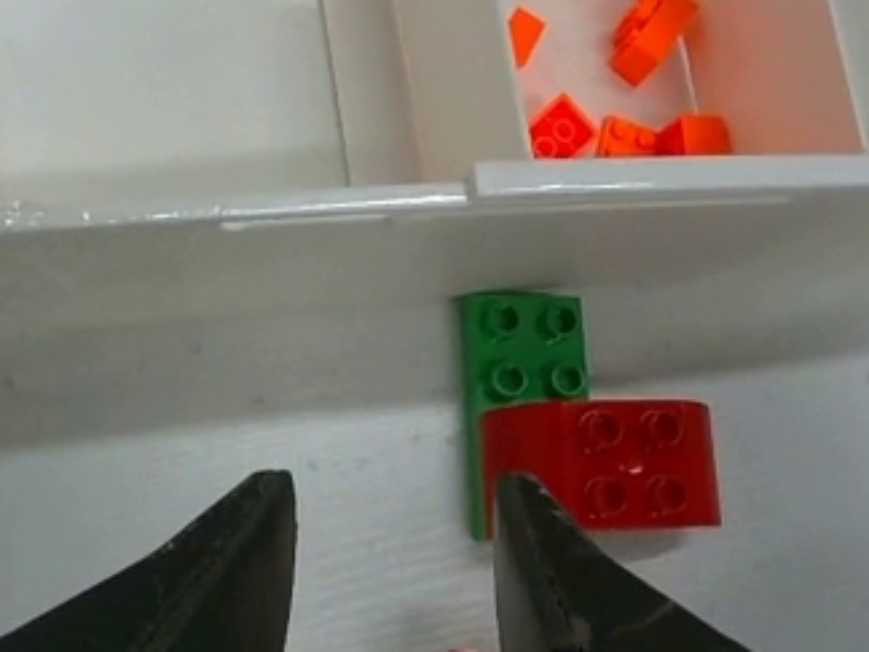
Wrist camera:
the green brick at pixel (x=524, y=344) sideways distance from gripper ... 1 inch right
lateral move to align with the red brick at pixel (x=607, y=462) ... 2 inches right
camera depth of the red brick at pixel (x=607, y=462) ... 10 inches
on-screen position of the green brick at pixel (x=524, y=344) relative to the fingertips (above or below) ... above
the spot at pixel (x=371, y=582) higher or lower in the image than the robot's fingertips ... lower
